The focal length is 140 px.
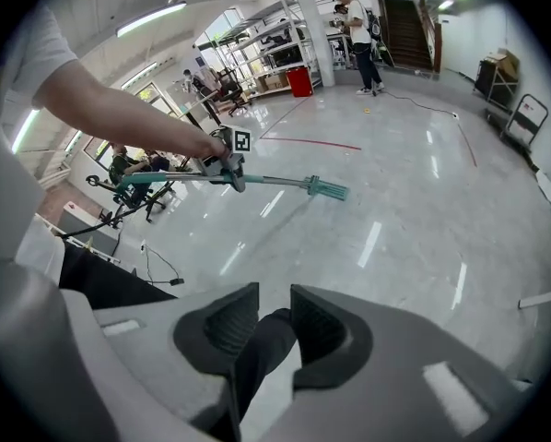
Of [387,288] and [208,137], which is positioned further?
[387,288]

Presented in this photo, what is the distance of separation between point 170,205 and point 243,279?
149.3cm

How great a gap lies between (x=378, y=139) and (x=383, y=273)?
1.060 meters

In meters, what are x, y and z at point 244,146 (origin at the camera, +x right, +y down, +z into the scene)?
(-0.081, -0.198, 0.336)

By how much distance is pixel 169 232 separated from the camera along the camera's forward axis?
1.279m

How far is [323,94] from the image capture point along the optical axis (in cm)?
163.2

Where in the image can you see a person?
(357,41)

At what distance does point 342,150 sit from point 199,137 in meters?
1.073

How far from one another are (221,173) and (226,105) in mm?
4068

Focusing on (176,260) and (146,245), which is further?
(146,245)

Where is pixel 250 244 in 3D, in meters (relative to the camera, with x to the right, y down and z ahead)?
(-0.165, 0.150, 0.886)

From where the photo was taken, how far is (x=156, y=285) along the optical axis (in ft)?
3.281

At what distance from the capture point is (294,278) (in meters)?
0.695

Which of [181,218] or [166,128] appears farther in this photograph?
[181,218]

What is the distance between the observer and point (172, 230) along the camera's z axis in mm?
1272

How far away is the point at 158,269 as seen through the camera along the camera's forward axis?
3.555ft

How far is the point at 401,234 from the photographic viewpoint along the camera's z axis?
0.589 m

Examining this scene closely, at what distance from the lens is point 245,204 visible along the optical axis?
106.4 cm
